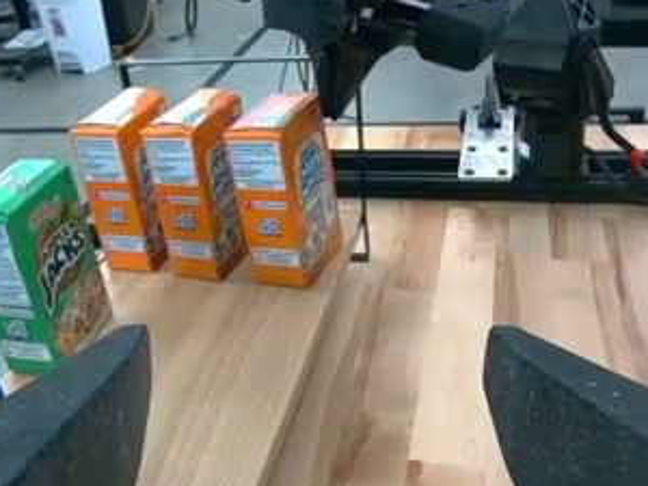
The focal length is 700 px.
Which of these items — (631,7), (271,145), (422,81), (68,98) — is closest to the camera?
(271,145)

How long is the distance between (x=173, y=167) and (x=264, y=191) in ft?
0.22

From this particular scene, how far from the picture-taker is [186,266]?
0.52 metres

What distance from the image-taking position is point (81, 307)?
17.90 inches

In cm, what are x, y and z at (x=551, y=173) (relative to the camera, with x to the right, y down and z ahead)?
(20.7, -6.4, 66.4)

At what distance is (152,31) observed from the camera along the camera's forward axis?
15.264 feet

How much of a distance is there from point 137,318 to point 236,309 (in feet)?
0.24

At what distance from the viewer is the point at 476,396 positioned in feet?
1.53

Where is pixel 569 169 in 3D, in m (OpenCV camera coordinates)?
(0.221, -0.067, 0.660)

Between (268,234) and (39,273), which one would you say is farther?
(268,234)

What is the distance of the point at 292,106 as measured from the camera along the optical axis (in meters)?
0.47

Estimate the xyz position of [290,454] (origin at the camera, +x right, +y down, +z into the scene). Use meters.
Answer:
(-0.022, 0.130, 0.431)

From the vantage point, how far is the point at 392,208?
684mm

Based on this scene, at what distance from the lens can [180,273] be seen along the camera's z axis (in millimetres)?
531

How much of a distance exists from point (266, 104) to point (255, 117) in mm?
25

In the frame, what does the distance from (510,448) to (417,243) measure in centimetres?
53.4

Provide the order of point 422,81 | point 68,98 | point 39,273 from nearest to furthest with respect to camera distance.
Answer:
point 39,273, point 422,81, point 68,98

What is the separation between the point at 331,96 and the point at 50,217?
20.2 cm

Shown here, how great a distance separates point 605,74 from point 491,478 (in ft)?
1.23

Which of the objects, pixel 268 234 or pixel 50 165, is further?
pixel 268 234

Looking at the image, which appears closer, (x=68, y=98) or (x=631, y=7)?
(x=631, y=7)

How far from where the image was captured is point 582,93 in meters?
0.62

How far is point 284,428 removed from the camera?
401 millimetres
